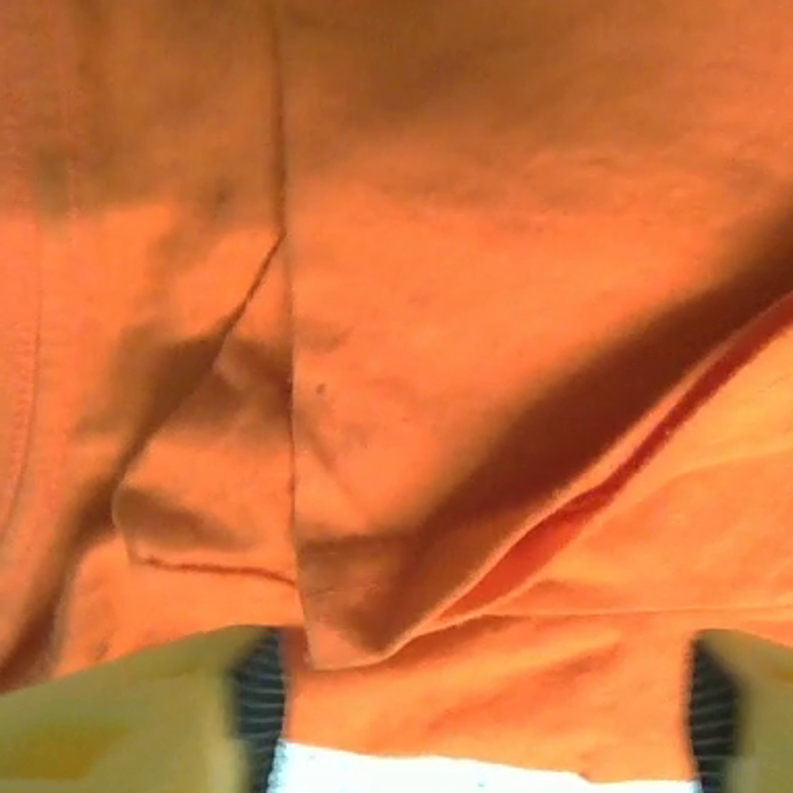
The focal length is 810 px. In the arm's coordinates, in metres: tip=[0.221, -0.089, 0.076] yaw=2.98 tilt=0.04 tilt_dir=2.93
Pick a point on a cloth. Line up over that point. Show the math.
Cloth: at (495, 285)
Where the gripper would land: (471, 432)
Offset right in the picture ≈ 0.005 m
Offset up in the picture ≈ 0.026 m
Picture right, in the arm's axes = (cos(yaw), sin(yaw)) = (cos(2.98), sin(2.98)) = (-0.987, 0.161)
Picture up, in the arm's axes = (-sin(yaw), cos(yaw)) = (-0.161, -0.987)
Move = offset right × picture right + offset up × picture up = 0.005 × (-0.987, 0.161) + 0.026 × (-0.161, -0.987) = (-0.009, -0.025) m
Goal = tip + move = (0.221, -0.089) + (-0.009, -0.025) = (0.212, -0.114) m
Length of the move = √((-0.009)² + (-0.025)²) = 0.027 m
Lined up before the move (within 0.02 m)? 0.027 ≥ 0.02, so no
